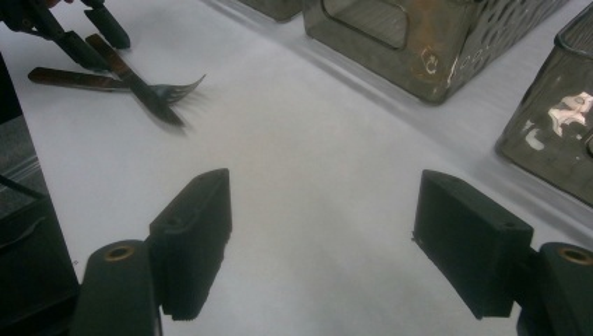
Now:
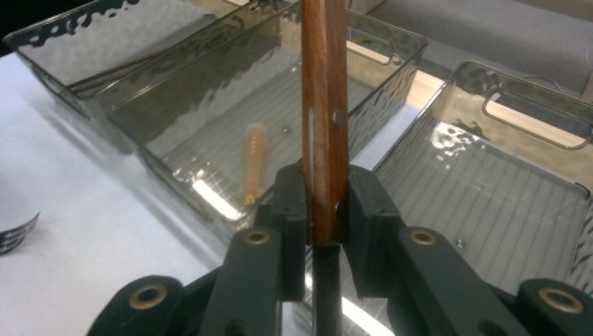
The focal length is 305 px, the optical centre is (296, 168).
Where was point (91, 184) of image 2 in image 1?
[252, 44]
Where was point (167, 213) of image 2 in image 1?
[332, 66]
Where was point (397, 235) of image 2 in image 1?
on the gripper
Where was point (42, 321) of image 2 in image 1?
[227, 140]
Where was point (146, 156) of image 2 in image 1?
out of view
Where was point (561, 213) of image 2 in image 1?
out of view
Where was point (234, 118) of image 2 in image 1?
out of view
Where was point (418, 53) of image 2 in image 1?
out of view
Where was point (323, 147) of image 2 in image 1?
out of view
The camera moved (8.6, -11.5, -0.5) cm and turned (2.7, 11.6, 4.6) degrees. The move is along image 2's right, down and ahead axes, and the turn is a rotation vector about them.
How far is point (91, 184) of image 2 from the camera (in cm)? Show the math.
Match in image 1: (252, 44)
Lens distortion: small
Without the rotation = (252, 44) rotated by (-2.7, -11.6, -4.6) degrees = (178, 61)
Disparity in y = 61 − 184 = -123 px
Pixels from centre = 61 − 168 = -107 px
Depth = (focal length × move down − pixels from centre × move ahead) ÷ disparity = (305 × (-11.5) − (-107) × (-0.5)) ÷ (-123) = (-3507.5 − 53.5) ÷ (-123) = -3561 ÷ (-123) = 29.0 cm
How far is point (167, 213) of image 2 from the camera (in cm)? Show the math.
Match in image 1: (332, 66)
Lens distortion: small
Without the rotation = (332, 66) rotated by (-2.7, -11.6, -4.6) degrees = (262, 82)
Disparity in y = 82 − 213 = -131 px
Pixels from centre = 82 − 168 = -86 px
Depth = (focal length × move down − pixels from centre × move ahead) ÷ disparity = (305 × (-11.5) − (-86) × (-0.5)) ÷ (-131) = (-3507.5 − 43) ÷ (-131) = -3550.5 ÷ (-131) = 27.1 cm
